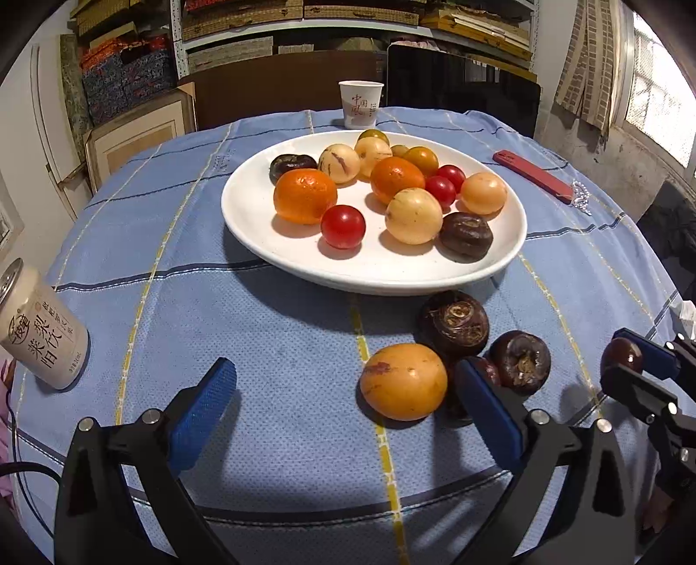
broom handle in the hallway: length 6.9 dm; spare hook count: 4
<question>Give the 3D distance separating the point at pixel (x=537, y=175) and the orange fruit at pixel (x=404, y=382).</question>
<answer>406 millimeters</answer>
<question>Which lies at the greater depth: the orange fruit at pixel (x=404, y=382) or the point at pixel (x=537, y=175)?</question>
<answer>the point at pixel (x=537, y=175)</answer>
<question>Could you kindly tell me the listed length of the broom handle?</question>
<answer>6.9 dm</answer>
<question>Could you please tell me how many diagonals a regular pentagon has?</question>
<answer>A regular pentagon has five diagonals.</answer>
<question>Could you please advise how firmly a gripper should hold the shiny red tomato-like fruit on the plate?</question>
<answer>Gently, to avoid crushing it.</answer>
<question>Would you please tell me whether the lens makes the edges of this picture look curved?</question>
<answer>Yes, the wide-angle view visibly bends the scene towards the edges.</answer>
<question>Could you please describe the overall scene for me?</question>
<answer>A table covered with a blue cloth holds a white plate of assorted fruit, with more fruit lying in front of it. A drink can and a paper cup are also on the table, and dark gripper jaws reach in from the bottom. Shelves with stored items stand in the background, and there is a window on the right.</answer>
